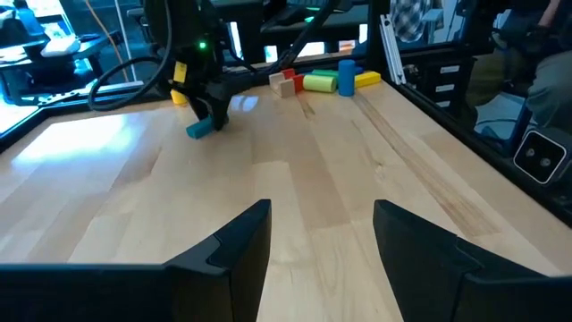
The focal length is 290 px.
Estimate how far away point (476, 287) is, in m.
0.054
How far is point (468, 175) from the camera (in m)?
0.321
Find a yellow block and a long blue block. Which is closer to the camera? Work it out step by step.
Yellow block: pixel (368, 79), depth: about 56.4 cm
Long blue block: pixel (201, 129), depth: about 45.5 cm
Depths: 45.5 < 56.4
Closer to the camera: long blue block
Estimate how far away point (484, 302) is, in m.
0.052
